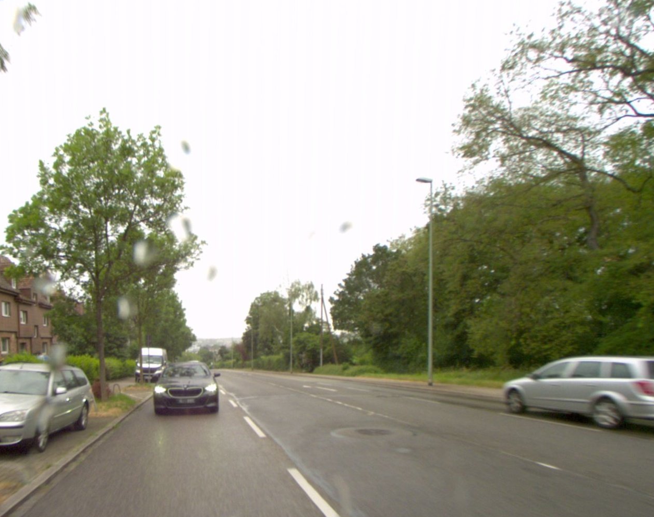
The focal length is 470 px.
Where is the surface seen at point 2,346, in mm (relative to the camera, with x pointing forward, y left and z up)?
(28252, 22354, -5470)

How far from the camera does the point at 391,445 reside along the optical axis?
8682 mm

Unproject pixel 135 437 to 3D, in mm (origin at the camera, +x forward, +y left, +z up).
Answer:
(9079, 4017, -3719)

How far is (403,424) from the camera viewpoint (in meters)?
11.7

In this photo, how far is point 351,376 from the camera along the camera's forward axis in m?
40.6

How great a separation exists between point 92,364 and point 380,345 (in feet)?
98.9

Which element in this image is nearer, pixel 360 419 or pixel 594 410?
pixel 594 410

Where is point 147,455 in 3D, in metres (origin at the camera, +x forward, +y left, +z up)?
(7.30, 3.03, -3.31)

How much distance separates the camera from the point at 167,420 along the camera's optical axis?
1179 cm

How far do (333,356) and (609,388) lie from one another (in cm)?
5087

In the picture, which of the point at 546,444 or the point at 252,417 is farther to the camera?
the point at 252,417

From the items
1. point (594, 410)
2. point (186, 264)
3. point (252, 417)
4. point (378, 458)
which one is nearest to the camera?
point (378, 458)

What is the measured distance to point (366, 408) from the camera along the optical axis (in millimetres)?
15283

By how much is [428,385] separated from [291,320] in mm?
41304

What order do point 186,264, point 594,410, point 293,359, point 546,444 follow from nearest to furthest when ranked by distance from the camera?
point 546,444
point 594,410
point 186,264
point 293,359

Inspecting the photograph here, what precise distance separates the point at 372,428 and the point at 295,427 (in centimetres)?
172

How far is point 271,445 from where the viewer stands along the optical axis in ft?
28.2

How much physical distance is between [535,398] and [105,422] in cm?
1072

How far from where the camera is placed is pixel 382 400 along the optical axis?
61.1 feet

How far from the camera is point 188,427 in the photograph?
35.8ft

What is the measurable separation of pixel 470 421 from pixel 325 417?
3507 mm

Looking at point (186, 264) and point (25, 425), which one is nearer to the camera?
point (25, 425)

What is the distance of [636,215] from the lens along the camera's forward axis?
89.9 feet
